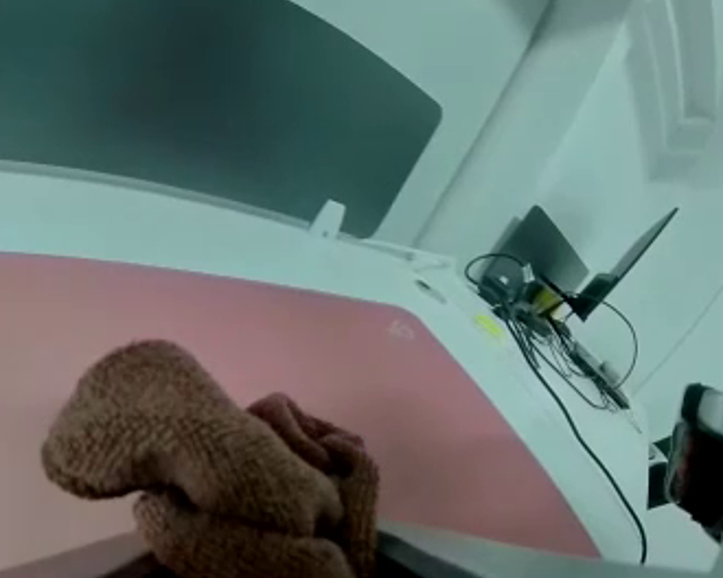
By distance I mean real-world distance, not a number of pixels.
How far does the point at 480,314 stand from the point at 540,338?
0.351 meters

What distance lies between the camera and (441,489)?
0.609 feet

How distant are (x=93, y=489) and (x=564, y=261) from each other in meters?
1.314

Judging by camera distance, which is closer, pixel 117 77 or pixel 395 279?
pixel 117 77

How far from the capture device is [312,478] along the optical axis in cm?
6.5

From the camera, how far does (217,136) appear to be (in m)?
0.347

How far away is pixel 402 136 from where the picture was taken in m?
0.486

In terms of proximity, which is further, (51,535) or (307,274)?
(307,274)

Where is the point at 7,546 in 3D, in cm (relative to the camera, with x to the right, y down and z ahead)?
(-10.8, 7.7, 4.4)

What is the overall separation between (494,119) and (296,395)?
1.013 metres

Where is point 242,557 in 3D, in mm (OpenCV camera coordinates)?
(-22, 53, 49)

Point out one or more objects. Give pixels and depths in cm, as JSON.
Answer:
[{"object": "cloth", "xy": [217, 474], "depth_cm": 5.3}]

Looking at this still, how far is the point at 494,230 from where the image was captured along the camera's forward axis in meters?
0.909

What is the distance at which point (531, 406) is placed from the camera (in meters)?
0.409

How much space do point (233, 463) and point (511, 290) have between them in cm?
64.5

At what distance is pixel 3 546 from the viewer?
4.3cm

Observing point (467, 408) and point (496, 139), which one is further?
point (496, 139)

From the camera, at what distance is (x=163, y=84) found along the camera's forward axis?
282mm
